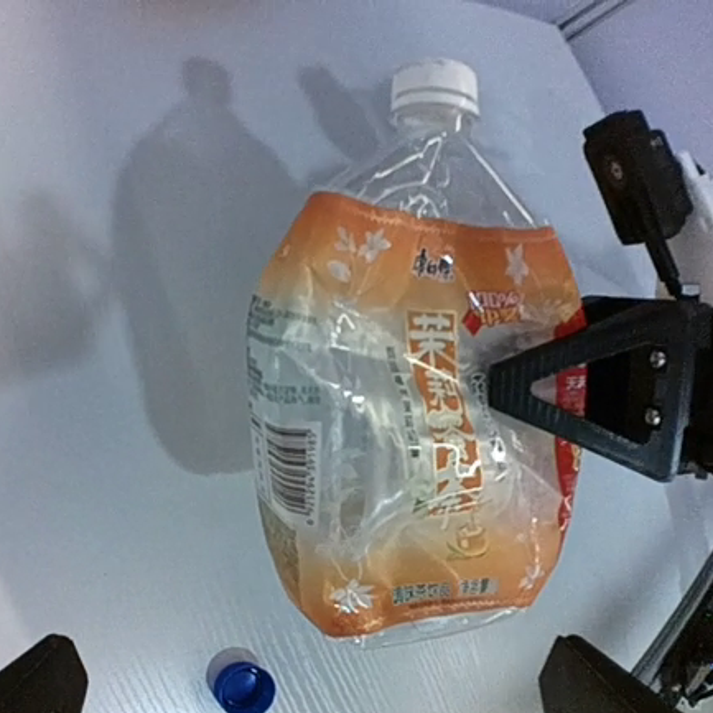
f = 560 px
The sideways direction that takes the gripper away from the bottle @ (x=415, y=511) is left.
Vertical direction in the photo, the white cap @ (x=437, y=81) to the bottle: down.
Horizontally, the white cap @ (x=437, y=81) falls on this side of the gripper in the photo: right
